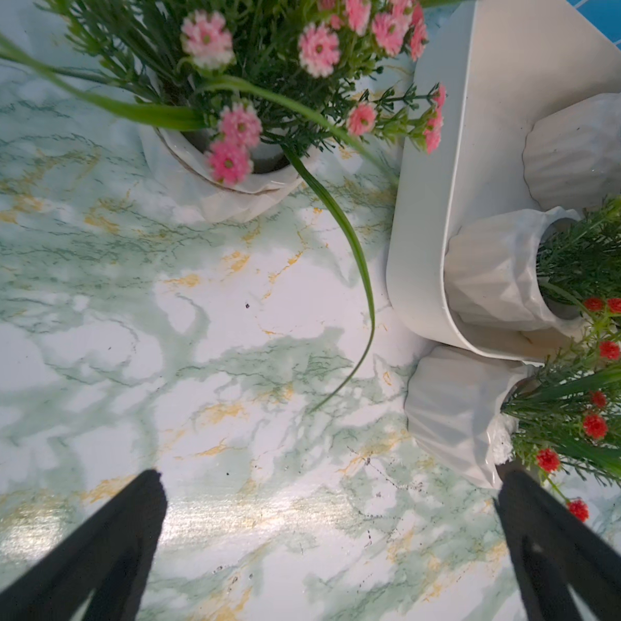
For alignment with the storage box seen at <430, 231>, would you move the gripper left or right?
right
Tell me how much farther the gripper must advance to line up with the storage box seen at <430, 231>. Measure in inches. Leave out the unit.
6
